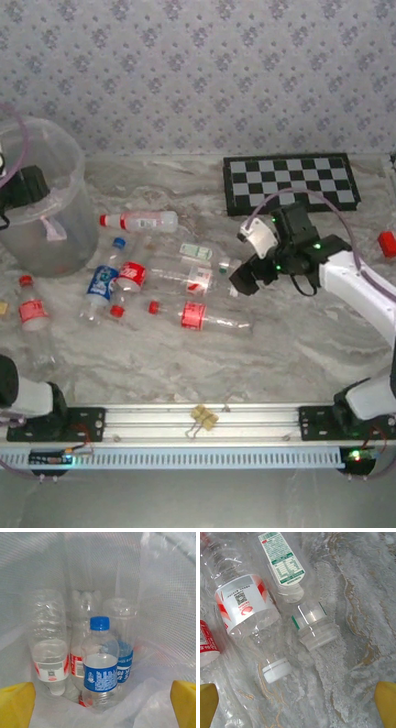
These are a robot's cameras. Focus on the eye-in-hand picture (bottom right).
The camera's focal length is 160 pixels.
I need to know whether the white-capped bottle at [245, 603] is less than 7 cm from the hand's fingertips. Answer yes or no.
no

